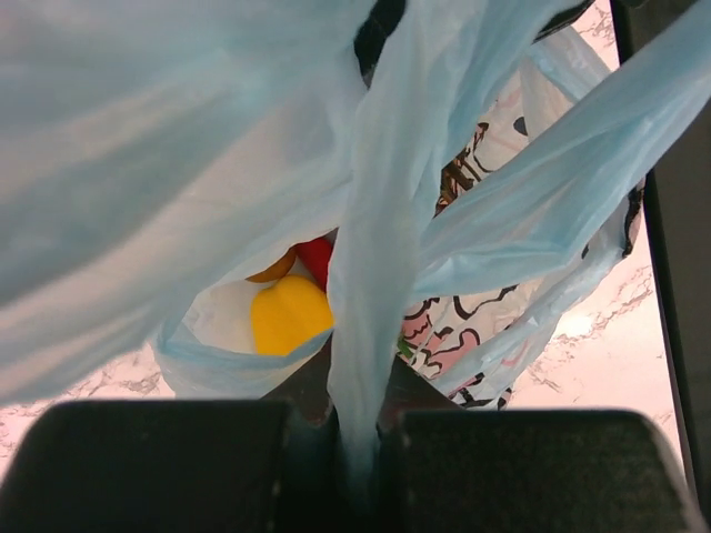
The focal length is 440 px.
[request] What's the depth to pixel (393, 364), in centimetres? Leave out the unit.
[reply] 10.0
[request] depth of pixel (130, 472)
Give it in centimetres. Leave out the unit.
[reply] 3.1
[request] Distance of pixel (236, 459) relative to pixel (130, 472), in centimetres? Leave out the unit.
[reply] 0.7
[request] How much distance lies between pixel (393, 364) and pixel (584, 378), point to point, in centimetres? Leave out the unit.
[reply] 32.0
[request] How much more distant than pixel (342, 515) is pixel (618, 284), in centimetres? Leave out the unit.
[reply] 28.1
